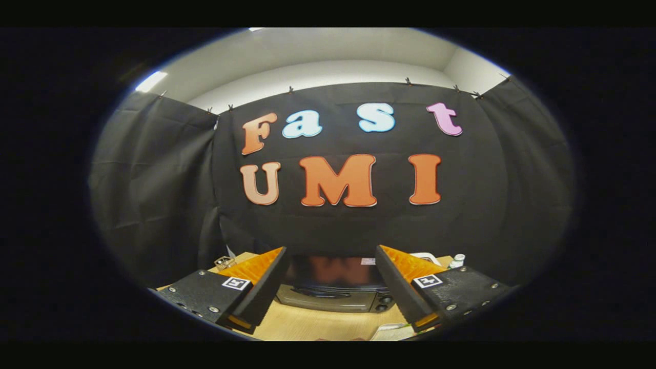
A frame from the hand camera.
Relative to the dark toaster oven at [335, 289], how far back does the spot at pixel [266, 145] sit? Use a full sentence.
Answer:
The distance from the camera to the spot at pixel [266, 145] exceeds that to the dark toaster oven at [335, 289] by 44.6 cm.
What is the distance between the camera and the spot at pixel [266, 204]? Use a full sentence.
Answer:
From where the picture was taken, the spot at pixel [266, 204] is about 86.1 cm away.
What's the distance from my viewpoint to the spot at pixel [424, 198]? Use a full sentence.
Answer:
The range from the camera to the spot at pixel [424, 198] is 67.5 cm.
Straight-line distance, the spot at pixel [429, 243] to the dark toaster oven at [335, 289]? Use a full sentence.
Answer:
The dark toaster oven at [335, 289] lies at a distance from the spot at pixel [429, 243] of about 54.6 cm.
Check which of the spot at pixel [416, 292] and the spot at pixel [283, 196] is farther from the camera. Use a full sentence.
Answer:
Of the spot at pixel [416, 292] and the spot at pixel [283, 196], the more distant from the viewpoint is the spot at pixel [283, 196].
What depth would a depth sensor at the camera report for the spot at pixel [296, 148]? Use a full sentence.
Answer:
The spot at pixel [296, 148] appears at a camera distance of 79.3 cm.
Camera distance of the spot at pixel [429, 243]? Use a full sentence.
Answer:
The estimated depth of the spot at pixel [429, 243] from the camera is 67.9 cm.
